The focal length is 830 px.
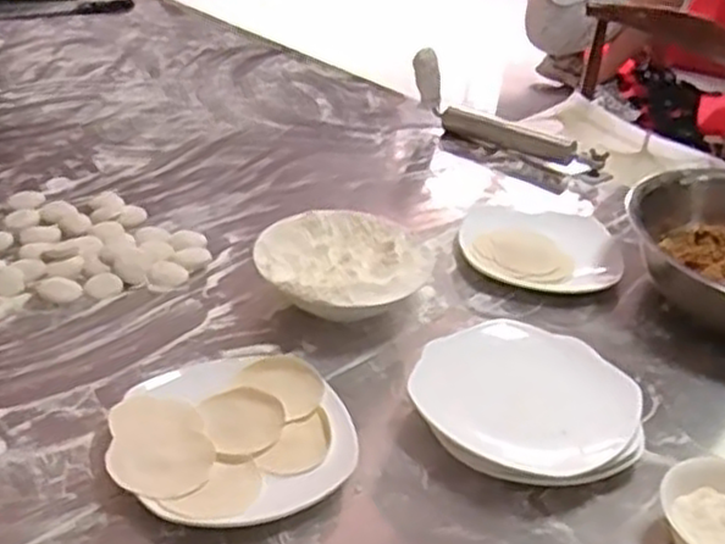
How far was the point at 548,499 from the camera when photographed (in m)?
0.633

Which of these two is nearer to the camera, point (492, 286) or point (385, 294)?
point (385, 294)

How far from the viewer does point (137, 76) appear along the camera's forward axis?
1.305 metres

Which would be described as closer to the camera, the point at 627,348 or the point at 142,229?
the point at 627,348

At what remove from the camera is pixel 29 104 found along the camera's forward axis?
118.1 cm

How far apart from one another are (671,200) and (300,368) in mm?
474

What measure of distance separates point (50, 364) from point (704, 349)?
619mm

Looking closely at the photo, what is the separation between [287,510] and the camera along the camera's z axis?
1.923 ft

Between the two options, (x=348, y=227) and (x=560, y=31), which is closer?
(x=348, y=227)

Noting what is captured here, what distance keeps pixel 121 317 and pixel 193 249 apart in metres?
0.129

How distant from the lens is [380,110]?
50.03 inches

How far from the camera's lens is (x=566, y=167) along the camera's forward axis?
1.120 meters

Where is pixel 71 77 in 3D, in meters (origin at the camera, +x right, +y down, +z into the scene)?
(-0.446, -0.295, 1.287)

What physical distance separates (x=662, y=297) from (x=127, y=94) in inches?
32.11

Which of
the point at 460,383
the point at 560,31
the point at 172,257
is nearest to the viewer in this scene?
the point at 460,383

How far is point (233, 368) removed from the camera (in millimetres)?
707

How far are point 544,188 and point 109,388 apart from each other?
658 mm

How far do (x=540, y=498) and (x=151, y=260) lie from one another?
455mm

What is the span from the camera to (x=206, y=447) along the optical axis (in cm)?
62.8

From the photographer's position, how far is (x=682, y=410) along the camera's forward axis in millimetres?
740

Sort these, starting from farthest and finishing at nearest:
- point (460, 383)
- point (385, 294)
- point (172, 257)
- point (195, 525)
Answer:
point (172, 257) > point (385, 294) > point (460, 383) > point (195, 525)

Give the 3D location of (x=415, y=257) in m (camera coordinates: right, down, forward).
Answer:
(0.052, -0.012, 0.820)

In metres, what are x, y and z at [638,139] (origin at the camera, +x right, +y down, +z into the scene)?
(0.486, -0.230, 1.478)
